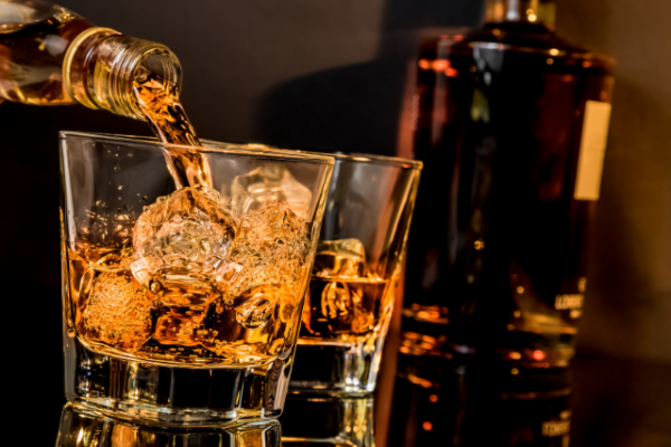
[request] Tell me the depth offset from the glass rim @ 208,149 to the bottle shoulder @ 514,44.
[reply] About 15.6 centimeters further away.
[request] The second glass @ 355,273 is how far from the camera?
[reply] 43.9 centimeters or so.
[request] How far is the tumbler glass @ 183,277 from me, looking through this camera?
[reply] It's 36.1 centimeters away.
